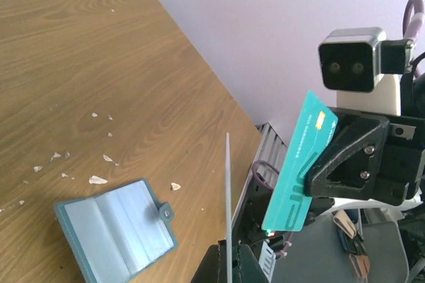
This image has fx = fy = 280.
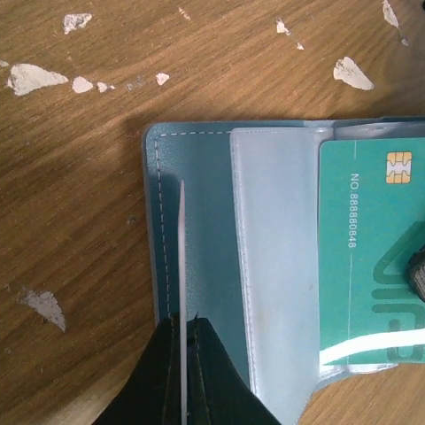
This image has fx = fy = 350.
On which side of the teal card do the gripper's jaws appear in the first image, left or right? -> left
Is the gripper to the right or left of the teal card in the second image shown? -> left
